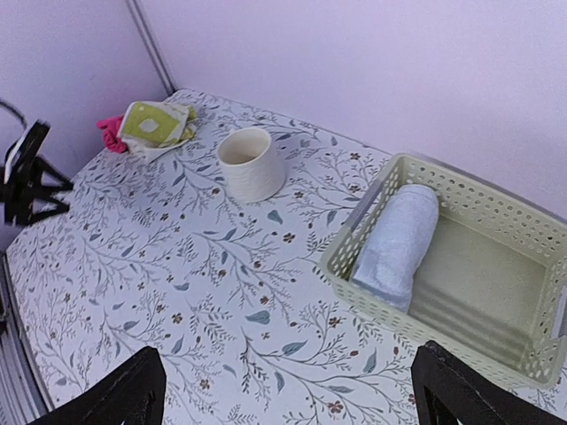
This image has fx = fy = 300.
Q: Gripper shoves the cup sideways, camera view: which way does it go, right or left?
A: Left
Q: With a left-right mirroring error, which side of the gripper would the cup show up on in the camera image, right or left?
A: Right
